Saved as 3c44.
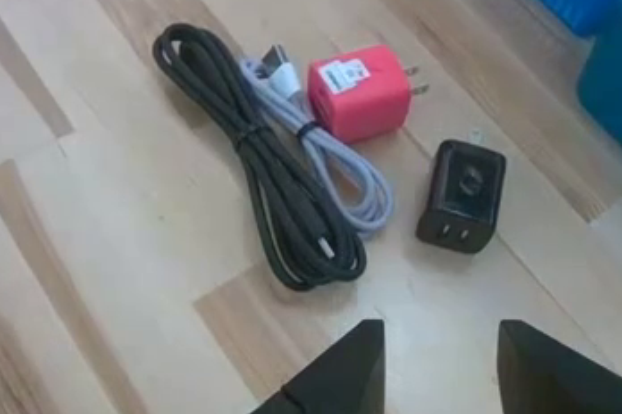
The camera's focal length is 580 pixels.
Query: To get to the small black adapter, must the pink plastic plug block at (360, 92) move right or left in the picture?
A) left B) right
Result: B
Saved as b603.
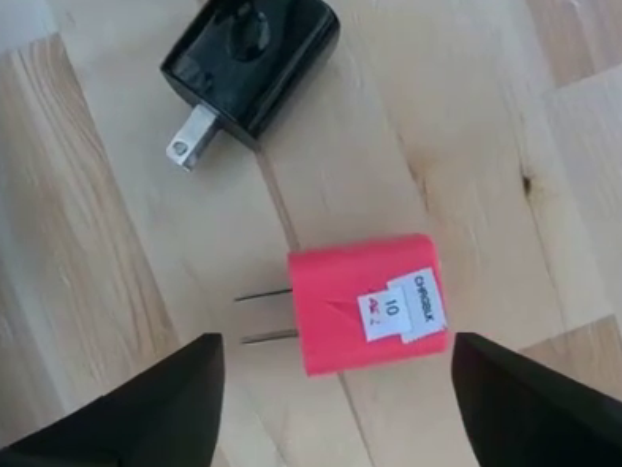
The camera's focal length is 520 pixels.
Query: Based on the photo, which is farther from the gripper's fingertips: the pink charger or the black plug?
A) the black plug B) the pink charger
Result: A
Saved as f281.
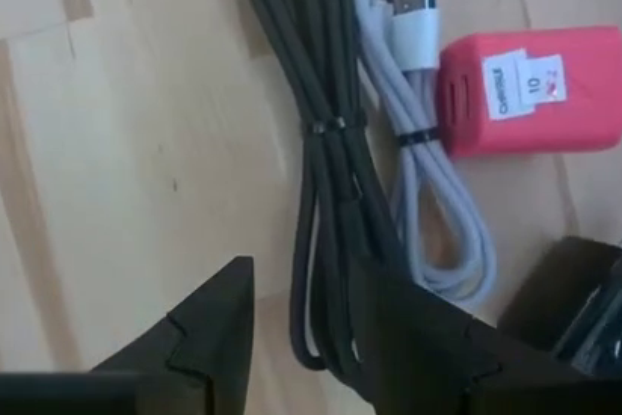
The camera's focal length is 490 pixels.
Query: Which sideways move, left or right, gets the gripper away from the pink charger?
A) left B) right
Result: A
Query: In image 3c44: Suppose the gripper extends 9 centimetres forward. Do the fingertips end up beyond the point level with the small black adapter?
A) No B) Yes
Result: A
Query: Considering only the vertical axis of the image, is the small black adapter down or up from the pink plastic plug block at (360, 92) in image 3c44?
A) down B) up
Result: A
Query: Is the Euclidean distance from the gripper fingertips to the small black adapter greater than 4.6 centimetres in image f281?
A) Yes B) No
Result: A
